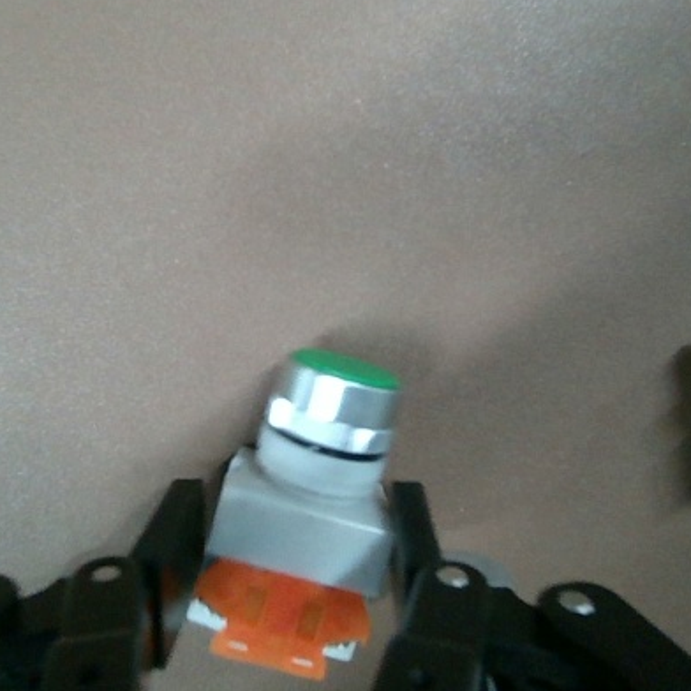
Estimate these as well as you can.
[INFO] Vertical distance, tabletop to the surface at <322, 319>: 0.000 meters.
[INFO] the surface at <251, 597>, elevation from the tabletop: 0.030 meters.
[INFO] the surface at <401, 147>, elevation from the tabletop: 0.000 meters.
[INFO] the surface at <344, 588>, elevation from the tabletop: 0.028 meters.
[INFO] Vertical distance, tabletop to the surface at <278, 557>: 0.028 meters.
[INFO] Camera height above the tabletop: 0.163 meters.
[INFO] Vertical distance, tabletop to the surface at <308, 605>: 0.030 meters.
